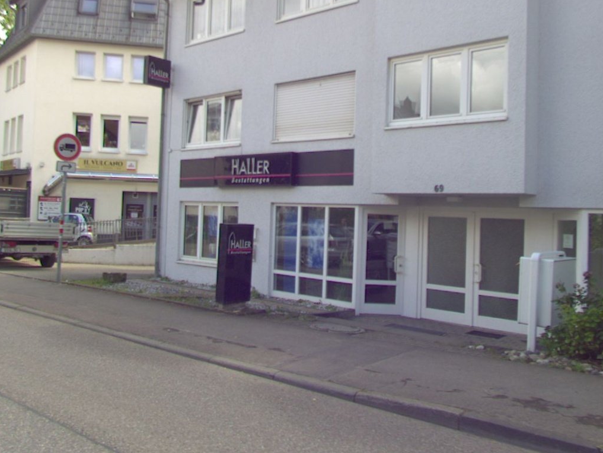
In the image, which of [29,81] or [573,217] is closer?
[573,217]

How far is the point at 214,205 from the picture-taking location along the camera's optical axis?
14.3 metres

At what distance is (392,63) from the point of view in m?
10.4

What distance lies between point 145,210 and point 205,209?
1409cm

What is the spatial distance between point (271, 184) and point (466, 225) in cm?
417

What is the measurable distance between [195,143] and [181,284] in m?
3.42

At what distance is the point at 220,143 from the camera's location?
46.4 ft

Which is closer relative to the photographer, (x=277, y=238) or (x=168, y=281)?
(x=277, y=238)

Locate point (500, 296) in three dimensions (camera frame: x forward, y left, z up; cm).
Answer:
(1039, -344, -117)

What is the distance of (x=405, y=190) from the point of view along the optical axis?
10165 millimetres

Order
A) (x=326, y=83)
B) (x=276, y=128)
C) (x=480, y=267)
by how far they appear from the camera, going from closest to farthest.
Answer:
(x=480, y=267), (x=326, y=83), (x=276, y=128)

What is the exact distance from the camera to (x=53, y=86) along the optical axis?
26.4 m

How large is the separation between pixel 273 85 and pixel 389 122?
355 centimetres

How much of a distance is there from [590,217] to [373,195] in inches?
149

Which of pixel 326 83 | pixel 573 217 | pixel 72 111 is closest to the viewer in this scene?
pixel 573 217

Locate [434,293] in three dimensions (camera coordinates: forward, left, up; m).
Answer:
(11.75, -2.61, -1.26)

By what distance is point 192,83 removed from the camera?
48.4 feet

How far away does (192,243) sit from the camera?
51.8 ft

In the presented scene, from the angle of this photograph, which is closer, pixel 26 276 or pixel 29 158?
pixel 26 276

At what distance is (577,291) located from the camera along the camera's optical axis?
7.97 metres

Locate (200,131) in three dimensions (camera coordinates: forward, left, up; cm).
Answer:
(1515, 260, 238)

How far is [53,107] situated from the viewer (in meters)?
26.4

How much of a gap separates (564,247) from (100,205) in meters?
21.9
